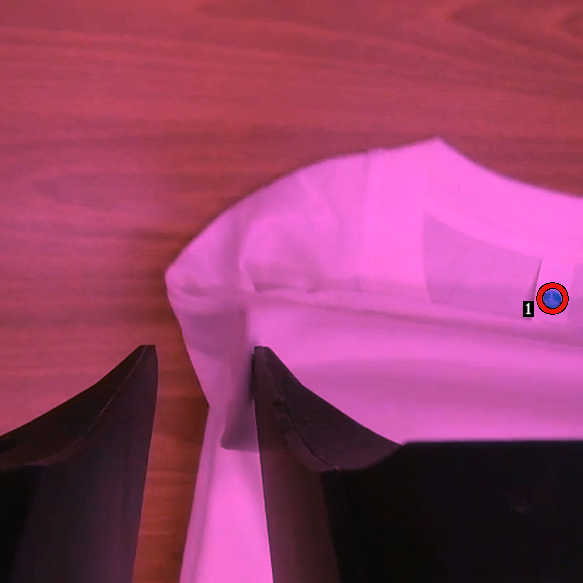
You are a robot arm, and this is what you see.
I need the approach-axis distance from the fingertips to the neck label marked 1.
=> About 5.2 centimetres along the axis.
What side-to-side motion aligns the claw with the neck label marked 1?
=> Roughly 15.2 centimetres right.
